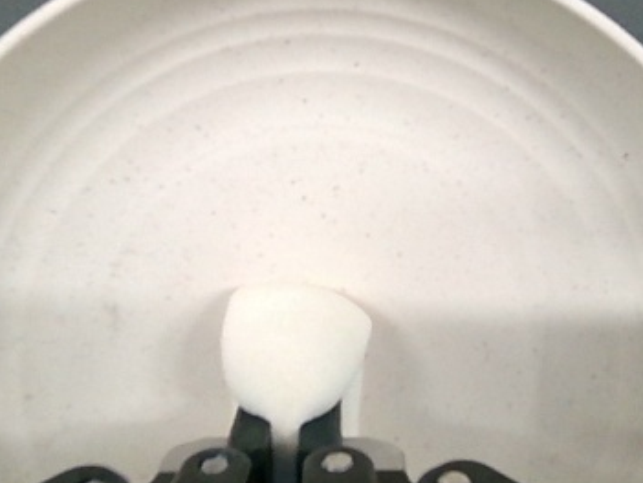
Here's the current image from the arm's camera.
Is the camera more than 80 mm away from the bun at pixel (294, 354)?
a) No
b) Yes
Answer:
b
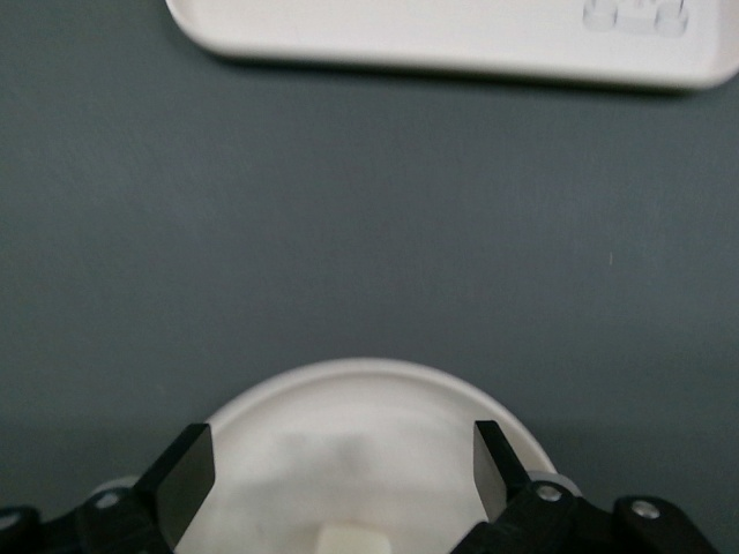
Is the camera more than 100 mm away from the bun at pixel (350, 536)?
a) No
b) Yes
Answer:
b
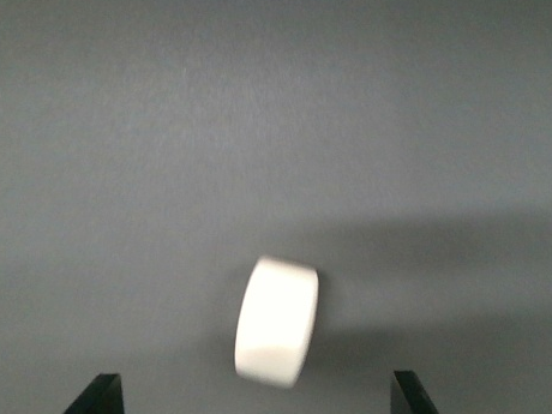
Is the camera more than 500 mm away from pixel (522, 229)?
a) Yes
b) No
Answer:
b
